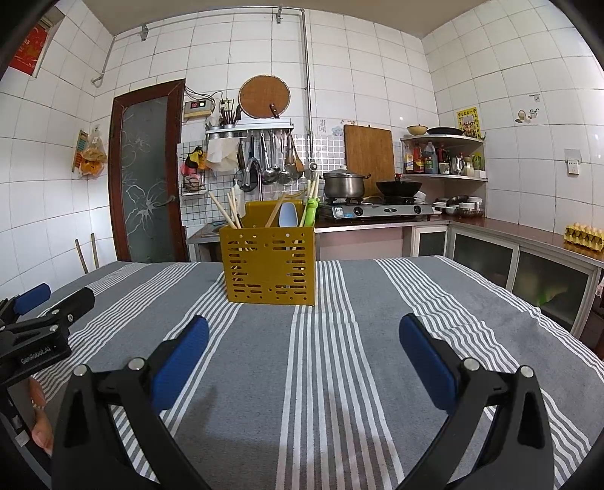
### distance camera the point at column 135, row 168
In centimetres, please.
Its depth is about 132.6 cm.

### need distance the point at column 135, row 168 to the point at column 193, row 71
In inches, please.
The distance is about 33.9 in.

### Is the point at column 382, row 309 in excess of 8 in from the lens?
yes

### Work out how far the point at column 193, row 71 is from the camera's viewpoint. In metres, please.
Around 1.228 m.

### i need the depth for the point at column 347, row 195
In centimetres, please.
It's 129.7 cm away.

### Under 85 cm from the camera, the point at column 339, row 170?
no

